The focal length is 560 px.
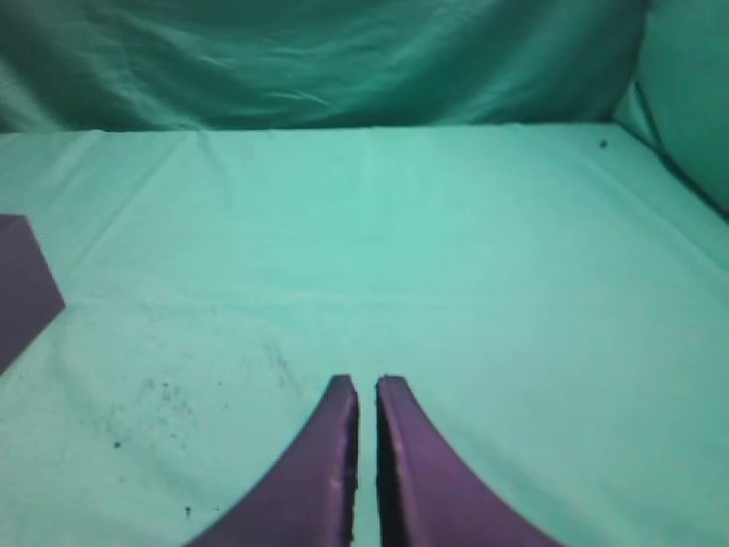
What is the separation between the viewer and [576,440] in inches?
11.83

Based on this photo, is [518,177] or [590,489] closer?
[590,489]

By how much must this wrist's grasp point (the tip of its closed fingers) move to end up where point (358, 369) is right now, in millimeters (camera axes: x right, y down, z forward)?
(-4, 48, 232)

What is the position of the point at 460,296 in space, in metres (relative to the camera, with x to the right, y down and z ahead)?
(0.069, 0.032, 0.411)

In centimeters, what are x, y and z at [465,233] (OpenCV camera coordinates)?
(8.5, -1.7, 48.5)

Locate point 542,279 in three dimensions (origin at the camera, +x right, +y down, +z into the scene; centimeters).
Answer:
(13.3, 2.0, 42.3)

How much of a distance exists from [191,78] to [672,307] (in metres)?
0.591

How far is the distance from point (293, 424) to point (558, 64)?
1.743ft

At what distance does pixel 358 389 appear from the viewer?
1.116 ft

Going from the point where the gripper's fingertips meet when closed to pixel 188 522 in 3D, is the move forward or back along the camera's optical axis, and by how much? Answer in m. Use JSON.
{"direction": "forward", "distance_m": 0.153}

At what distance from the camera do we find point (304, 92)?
2.294 feet

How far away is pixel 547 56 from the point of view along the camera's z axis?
0.650 meters

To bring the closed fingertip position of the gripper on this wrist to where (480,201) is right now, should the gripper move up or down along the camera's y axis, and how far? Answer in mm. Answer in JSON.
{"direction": "up", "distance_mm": 75}

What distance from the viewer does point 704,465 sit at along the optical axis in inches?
11.14

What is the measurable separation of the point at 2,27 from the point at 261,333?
57.6cm

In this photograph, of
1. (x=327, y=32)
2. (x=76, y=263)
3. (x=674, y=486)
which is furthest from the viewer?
(x=327, y=32)

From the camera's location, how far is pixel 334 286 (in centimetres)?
42.9

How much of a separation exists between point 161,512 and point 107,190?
409 mm

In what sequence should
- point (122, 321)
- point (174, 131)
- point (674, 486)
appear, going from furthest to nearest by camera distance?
point (174, 131), point (122, 321), point (674, 486)

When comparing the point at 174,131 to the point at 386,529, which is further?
the point at 174,131

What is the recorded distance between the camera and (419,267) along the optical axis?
445mm

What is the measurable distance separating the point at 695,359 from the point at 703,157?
254mm

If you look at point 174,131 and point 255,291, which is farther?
point 174,131

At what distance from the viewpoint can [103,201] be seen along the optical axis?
575mm

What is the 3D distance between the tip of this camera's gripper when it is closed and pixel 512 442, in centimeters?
21.1

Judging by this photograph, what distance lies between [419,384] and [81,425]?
0.657ft

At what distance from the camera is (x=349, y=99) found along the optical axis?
27.57 inches
